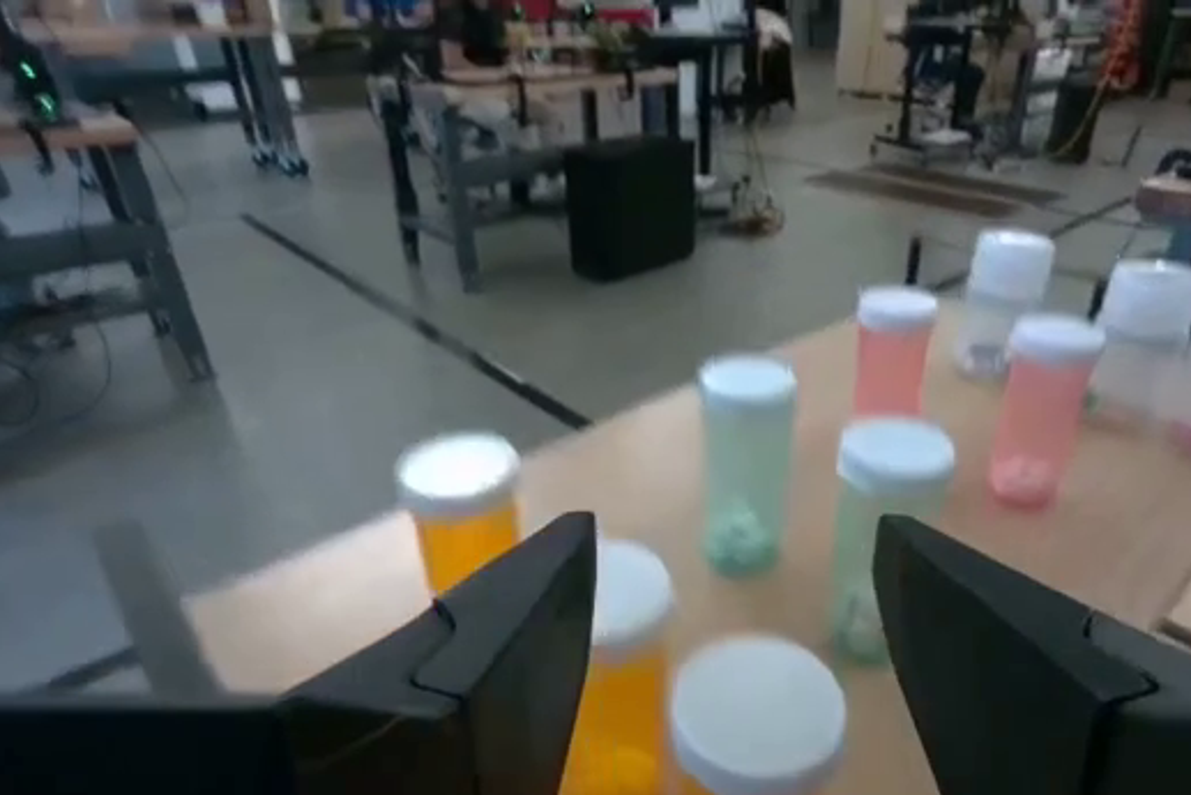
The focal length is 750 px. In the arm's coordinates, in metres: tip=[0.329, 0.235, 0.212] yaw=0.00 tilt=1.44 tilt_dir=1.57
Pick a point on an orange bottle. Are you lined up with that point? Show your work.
Orange bottle: pixel (752, 738)
Spot straight below the gripper: (745, 664)
Offset right in the image ~ 0.000 m
Offset up in the image ~ -0.014 m
Image right, in the arm's axes = (cos(yaw), sin(yaw)) = (cos(0.00), sin(0.00)) = (1.000, 0.000)
Image up, in the arm's axes = (-sin(yaw), cos(yaw)) = (0.000, 1.000)
Move = offset right * image right + offset up * image up = 0.000 * (1.000, 0.000) + (-0.014) * (0.000, 1.000) = (0.000, -0.014) m
Goal = tip + move = (0.329, 0.235) + (0.000, -0.014) = (0.329, 0.221) m
Length of the move = sqrt(0.000**2 + (-0.014)**2) = 0.014 m
Lined up (within 0.02 m)? 0.014 < 0.02, so yes
